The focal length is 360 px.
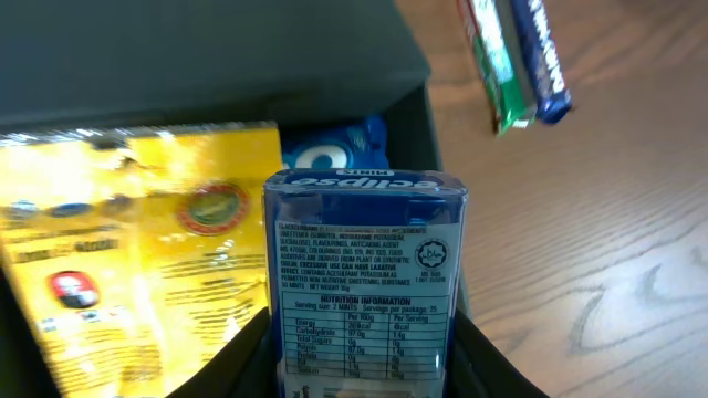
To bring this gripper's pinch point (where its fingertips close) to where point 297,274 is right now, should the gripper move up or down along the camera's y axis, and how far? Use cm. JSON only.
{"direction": "up", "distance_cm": 1.9}

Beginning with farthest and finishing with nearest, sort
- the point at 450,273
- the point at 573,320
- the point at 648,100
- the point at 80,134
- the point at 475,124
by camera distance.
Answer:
1. the point at 648,100
2. the point at 573,320
3. the point at 475,124
4. the point at 80,134
5. the point at 450,273

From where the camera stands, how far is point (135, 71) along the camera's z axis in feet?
0.444

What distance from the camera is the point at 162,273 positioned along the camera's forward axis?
13.5 centimetres

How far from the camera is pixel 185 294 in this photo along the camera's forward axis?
135 millimetres

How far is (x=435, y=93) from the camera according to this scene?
26.4 centimetres

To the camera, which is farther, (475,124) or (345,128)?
(475,124)

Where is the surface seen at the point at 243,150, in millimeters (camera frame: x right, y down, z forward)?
(-48, -21, 154)

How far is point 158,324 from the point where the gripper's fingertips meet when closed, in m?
0.086

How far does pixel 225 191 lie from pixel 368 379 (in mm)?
103

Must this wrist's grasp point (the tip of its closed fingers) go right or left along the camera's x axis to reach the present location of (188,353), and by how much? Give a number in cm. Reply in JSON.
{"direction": "left", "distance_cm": 6.3}

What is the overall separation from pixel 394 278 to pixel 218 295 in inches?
3.70

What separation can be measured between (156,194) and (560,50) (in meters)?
0.324

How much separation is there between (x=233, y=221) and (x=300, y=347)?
0.279 feet

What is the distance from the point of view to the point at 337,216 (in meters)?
0.066

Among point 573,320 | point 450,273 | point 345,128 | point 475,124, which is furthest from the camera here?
point 573,320

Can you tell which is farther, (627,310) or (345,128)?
(627,310)

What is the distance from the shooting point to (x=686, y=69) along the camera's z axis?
351 millimetres

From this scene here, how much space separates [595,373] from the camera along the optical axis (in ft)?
1.008

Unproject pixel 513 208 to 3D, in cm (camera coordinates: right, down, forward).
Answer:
(12.4, 0.7, 28.4)

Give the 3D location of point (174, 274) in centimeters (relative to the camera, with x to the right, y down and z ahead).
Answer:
(-6.9, 2.8, 13.5)

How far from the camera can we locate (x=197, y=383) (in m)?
0.058

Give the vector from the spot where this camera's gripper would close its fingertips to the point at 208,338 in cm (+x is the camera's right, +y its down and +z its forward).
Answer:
(-5.5, 1.9, 4.0)

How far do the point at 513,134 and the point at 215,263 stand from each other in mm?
245

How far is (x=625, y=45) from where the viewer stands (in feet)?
1.069

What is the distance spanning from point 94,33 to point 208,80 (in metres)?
0.049

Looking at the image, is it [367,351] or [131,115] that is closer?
[367,351]
